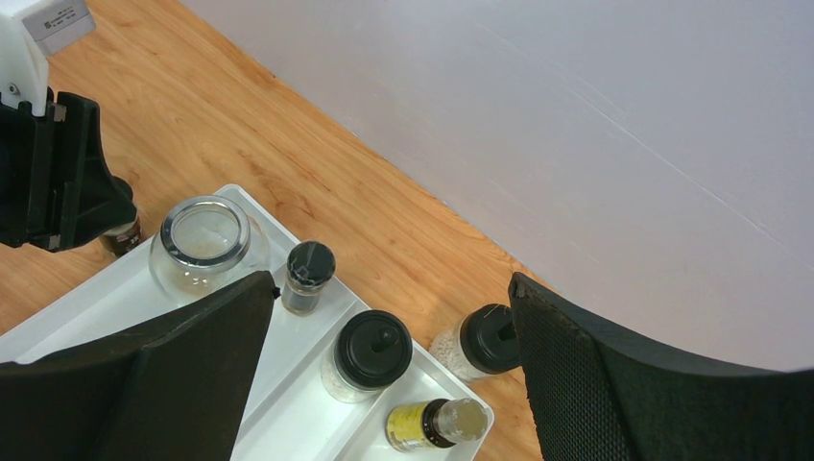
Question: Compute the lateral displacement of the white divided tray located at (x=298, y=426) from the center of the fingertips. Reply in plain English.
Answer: 9.4 cm left to line up with the white divided tray located at (x=298, y=426).

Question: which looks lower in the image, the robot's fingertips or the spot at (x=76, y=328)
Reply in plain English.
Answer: The spot at (x=76, y=328) is lower in the image.

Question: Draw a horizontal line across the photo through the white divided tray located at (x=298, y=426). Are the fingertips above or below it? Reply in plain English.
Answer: The fingertips appear above the white divided tray located at (x=298, y=426) in the photo.

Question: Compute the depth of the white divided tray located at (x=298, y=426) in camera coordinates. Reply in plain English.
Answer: Close to 38.8 cm.

